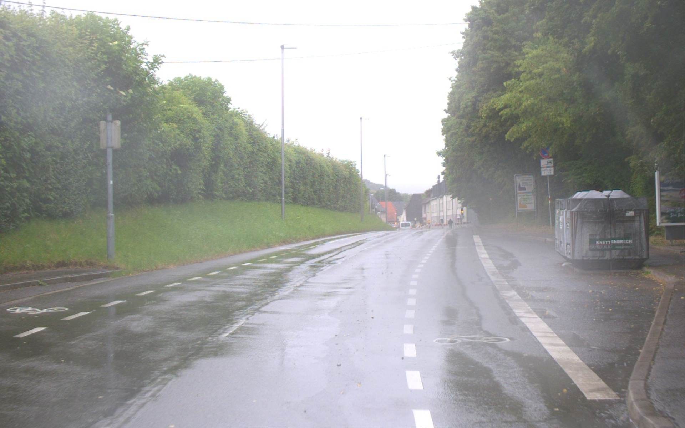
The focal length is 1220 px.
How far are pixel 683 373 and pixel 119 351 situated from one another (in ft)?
58.9

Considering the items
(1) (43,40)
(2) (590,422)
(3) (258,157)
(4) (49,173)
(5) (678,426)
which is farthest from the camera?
(3) (258,157)

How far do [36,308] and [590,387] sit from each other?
871cm

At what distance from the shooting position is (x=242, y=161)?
157 feet

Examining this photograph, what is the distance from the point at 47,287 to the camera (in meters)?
20.1

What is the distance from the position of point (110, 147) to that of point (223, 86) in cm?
1343

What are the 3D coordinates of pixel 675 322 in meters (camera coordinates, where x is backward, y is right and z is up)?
(-14.12, 3.87, -1.29)

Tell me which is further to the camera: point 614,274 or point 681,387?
point 614,274

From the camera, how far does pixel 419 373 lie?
34.6ft

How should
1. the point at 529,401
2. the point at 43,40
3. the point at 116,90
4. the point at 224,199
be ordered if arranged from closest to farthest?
the point at 529,401 < the point at 43,40 < the point at 116,90 < the point at 224,199

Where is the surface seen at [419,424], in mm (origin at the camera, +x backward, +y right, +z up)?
(-8244, 533, -1439)

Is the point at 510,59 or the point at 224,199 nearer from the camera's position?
the point at 224,199

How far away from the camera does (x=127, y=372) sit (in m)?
26.3

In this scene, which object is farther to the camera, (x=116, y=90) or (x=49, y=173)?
(x=116, y=90)

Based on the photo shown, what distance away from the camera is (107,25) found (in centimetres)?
2979

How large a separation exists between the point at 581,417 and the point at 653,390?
112cm

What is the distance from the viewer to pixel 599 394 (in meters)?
9.62

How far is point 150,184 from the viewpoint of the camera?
33.8m

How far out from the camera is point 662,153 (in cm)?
3390

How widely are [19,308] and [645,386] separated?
9.64 metres

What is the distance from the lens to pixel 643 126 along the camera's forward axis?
3664cm

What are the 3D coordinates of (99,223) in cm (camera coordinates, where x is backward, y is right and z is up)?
(-2876, -568, -32)

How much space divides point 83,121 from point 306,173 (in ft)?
139
